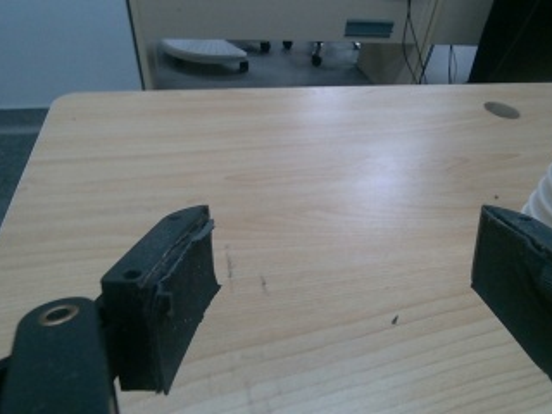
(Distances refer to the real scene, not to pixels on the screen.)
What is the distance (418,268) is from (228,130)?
23.7 cm

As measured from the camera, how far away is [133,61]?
139.1 centimetres

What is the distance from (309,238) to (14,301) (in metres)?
0.19

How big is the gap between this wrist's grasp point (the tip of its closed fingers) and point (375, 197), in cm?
22.7

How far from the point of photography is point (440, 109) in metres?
0.47

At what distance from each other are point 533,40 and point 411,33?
464 mm

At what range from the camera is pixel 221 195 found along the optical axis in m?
0.32

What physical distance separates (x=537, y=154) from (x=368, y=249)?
0.908 feet

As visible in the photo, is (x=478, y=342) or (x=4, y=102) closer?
(x=478, y=342)

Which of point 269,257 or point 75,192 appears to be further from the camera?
point 75,192

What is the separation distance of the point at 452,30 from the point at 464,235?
1.61 meters

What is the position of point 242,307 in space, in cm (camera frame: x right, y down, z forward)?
(-2.1, 6.3, 23.7)

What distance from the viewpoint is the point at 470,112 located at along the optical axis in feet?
1.56

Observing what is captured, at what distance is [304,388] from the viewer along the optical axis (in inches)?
7.88

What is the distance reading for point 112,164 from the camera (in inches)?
13.41

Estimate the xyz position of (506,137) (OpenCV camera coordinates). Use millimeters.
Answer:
(279, -85, 431)

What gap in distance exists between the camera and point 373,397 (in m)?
0.20

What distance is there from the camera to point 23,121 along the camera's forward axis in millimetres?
1437

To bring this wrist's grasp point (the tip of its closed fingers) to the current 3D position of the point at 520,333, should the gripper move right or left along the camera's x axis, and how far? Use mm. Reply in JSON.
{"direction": "right", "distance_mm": 37}

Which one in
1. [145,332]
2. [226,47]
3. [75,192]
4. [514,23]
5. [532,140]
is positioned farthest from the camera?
[226,47]

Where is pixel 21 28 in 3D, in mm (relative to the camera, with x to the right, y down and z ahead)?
(-808, -570, 1251)

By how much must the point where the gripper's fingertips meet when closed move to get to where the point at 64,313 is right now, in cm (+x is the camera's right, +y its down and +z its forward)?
(-5.4, 1.1, -4.6)

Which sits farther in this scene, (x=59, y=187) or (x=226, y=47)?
(x=226, y=47)

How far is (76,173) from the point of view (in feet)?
1.08

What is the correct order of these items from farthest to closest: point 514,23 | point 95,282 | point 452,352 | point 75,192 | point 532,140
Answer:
point 514,23 > point 532,140 > point 75,192 > point 95,282 > point 452,352

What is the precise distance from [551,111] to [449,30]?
128.5 centimetres

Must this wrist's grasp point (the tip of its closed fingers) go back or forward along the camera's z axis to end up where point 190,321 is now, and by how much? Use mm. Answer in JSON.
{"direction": "back", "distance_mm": 29}
